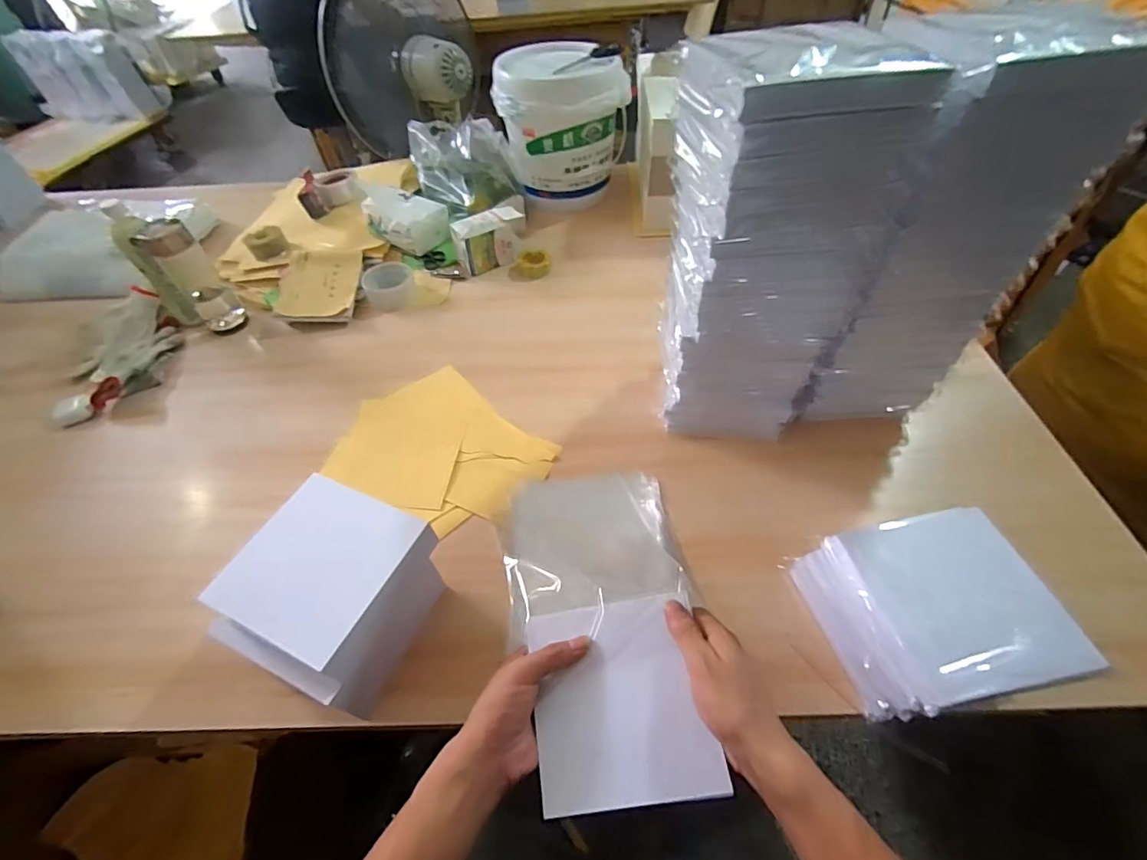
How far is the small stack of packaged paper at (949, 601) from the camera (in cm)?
47.3
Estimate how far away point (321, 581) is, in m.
0.436
